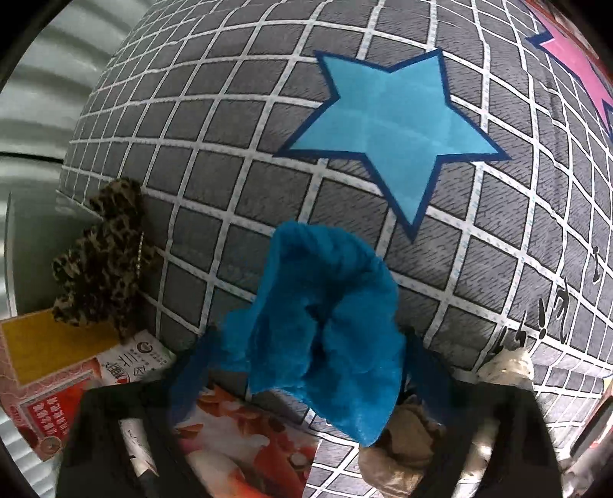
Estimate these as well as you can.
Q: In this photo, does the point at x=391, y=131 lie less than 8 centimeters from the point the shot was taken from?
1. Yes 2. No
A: 2
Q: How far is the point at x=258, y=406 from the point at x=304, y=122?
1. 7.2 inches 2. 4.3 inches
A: 1
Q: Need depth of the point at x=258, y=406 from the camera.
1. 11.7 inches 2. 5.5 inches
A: 2
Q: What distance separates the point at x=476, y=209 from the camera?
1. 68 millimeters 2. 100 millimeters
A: 2
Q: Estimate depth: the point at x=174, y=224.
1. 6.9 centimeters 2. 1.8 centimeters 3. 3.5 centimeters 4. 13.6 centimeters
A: 4
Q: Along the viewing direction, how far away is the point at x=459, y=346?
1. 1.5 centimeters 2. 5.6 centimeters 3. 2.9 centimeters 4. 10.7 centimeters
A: 4
